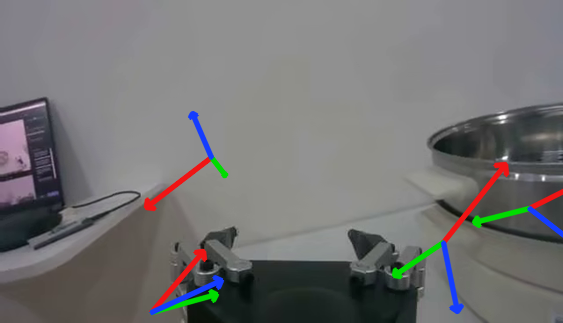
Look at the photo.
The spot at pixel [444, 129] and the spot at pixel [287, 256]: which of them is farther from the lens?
The spot at pixel [287, 256].
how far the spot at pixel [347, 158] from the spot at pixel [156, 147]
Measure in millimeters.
Roughly 437 mm.
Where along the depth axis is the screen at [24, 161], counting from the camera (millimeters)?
Roughly 658 mm.
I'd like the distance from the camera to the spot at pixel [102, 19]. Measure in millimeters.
Roughly 627 mm.
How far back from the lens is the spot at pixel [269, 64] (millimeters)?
Roughly 624 mm.
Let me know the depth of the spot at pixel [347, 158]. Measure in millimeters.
Roughly 652 mm.
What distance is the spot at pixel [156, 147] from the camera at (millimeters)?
Roughly 670 mm.
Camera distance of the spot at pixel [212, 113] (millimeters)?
Roughly 649 mm.
